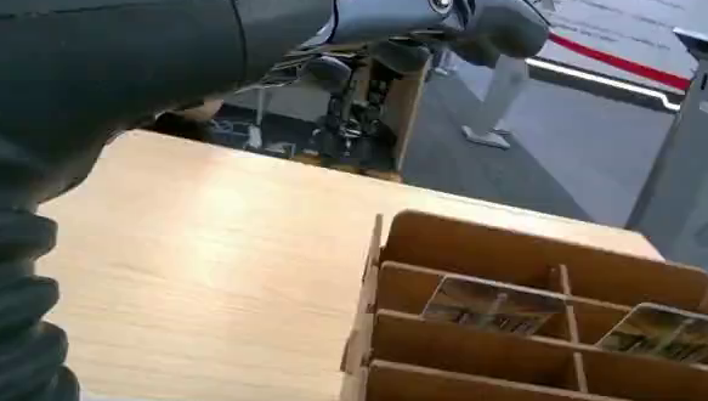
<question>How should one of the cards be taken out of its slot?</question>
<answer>Grip its top edge and lift gently.</answer>
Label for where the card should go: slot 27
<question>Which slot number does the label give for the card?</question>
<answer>The label gives slot 27 for the card.</answer>
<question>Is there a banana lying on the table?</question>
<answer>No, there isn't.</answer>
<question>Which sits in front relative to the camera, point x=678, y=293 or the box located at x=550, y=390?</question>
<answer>Looks like the box located at x=550, y=390.</answer>
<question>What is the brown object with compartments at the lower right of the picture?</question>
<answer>A divided box or organizer</answer>
